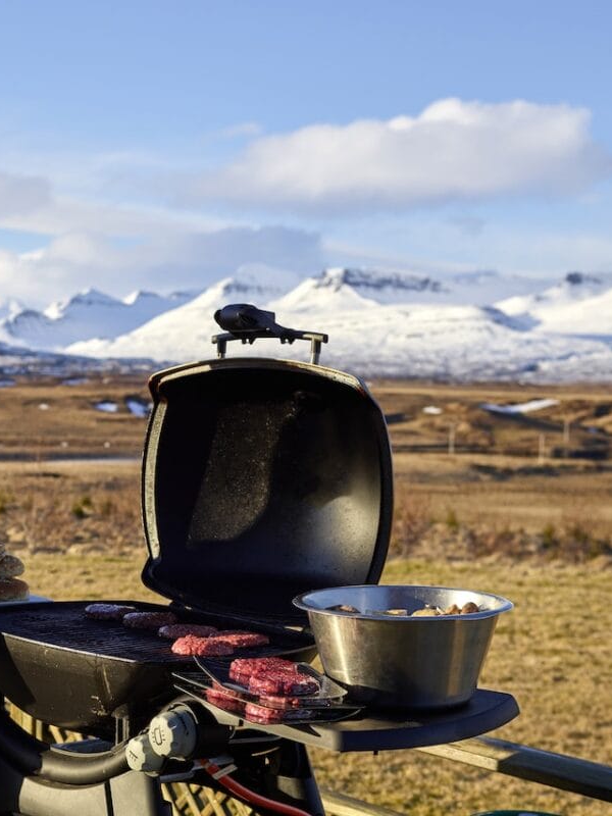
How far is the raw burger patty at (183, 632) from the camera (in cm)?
283.8
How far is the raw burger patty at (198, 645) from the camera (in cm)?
259.8
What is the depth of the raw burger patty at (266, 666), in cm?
228.7
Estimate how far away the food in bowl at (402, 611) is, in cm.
227.9
